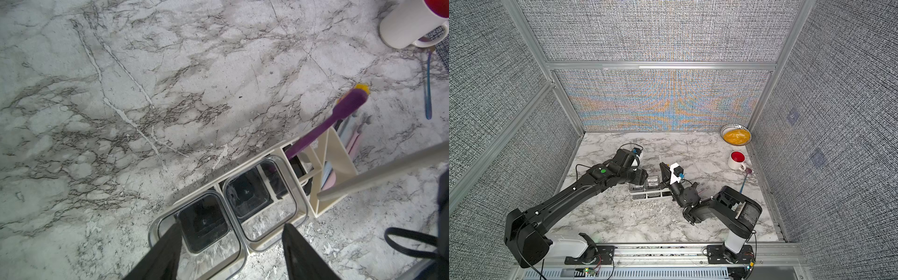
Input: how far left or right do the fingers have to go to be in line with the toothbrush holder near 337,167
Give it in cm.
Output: 13.6 cm to the right.
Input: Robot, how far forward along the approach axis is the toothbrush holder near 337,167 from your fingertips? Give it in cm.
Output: 10.0 cm.
